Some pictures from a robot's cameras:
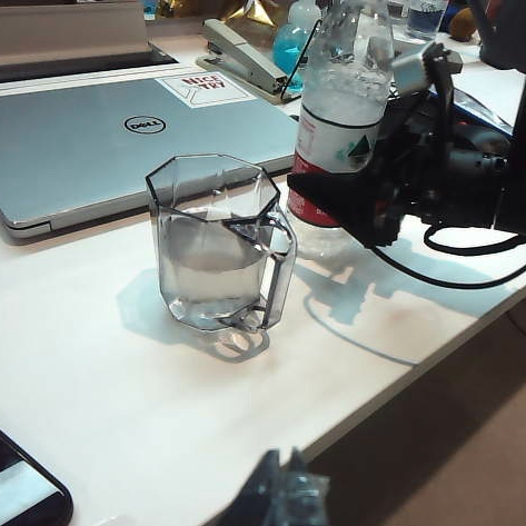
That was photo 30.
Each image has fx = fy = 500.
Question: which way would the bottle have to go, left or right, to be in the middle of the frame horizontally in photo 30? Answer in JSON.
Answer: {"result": "left"}

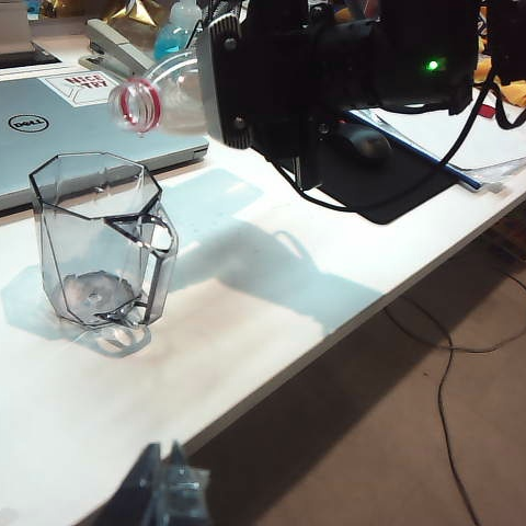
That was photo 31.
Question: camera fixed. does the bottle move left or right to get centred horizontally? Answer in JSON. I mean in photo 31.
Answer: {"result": "right"}

